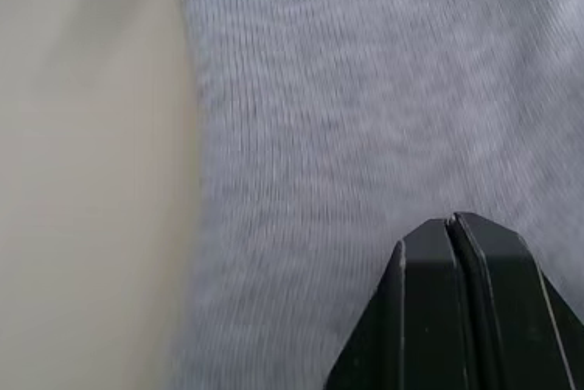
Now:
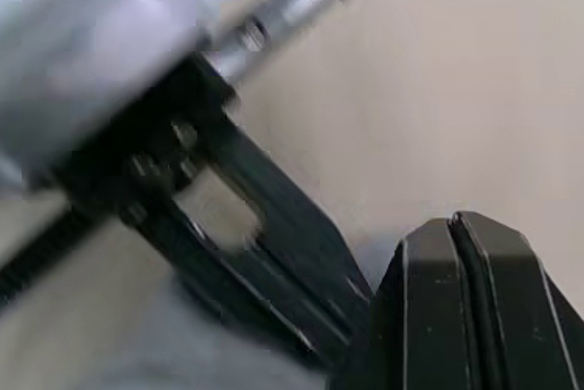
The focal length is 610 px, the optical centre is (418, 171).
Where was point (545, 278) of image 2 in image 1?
on the gripper
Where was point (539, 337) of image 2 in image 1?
on the gripper
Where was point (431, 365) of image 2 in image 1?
on the gripper
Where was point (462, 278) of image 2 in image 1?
on the gripper
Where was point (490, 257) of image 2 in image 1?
on the gripper
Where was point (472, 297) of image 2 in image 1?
on the gripper
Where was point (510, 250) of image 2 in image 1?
on the gripper
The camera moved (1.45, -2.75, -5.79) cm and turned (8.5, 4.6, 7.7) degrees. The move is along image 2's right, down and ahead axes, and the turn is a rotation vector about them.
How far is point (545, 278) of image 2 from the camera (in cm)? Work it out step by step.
Same point in image 1: it moves with the camera, so can't triangulate
Depth by eye ≈ 7.3 cm
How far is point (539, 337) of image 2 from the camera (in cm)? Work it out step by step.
Same point in image 1: it moves with the camera, so can't triangulate
Depth by eye ≈ 6.4 cm
